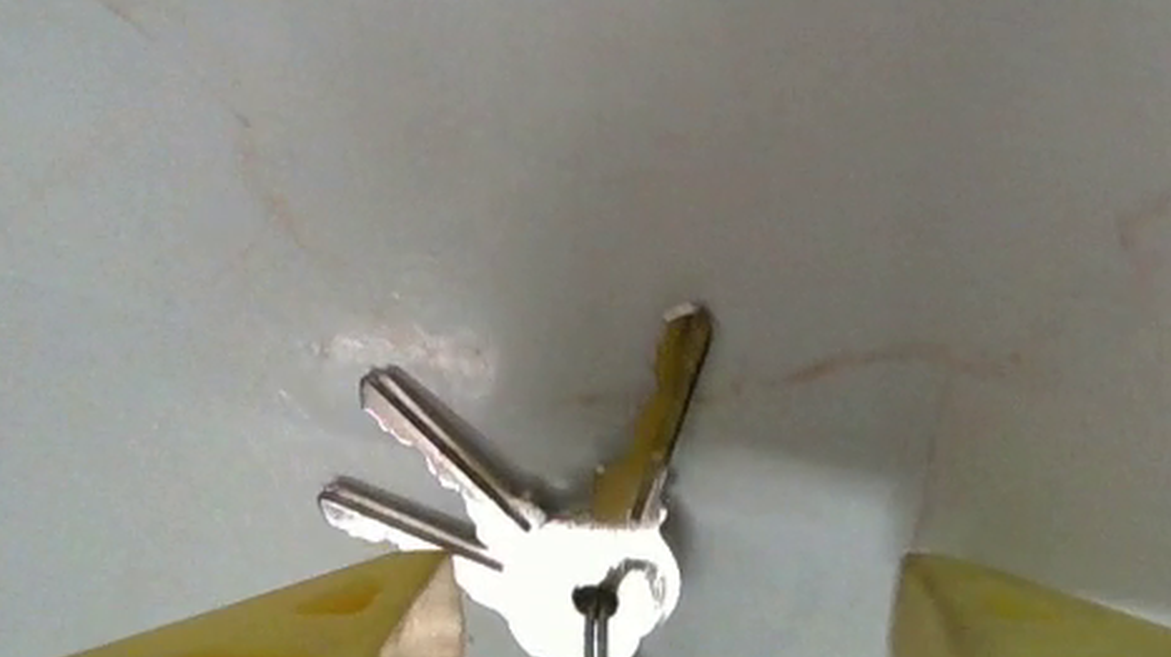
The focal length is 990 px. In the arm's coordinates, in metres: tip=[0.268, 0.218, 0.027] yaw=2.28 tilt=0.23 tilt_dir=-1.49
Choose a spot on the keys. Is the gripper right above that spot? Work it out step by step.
Keys: pixel (550, 585)
Going straight down, the gripper lands at: (699, 530)
Error right in the image ≈ -0.017 m
Error up in the image ≈ -0.009 m
Image right, in the arm's axes = (cos(yaw), sin(yaw)) = (cos(2.28), sin(2.28)) = (-0.651, 0.759)
Image up, in the arm's axes = (-sin(yaw), cos(yaw)) = (-0.759, -0.651)
Move = error right × image right + error up × image up = -0.017 × (-0.651, 0.759) + (-0.009) × (-0.759, -0.651) = (0.018, -0.007) m
Goal = tip + move = (0.268, 0.218) + (0.018, -0.007) = (0.286, 0.211) m
Distance to move = √(0.018² + (-0.007)²) = 0.019 m
Lined up (within 0.02 m)? 0.019 < 0.02, so yes
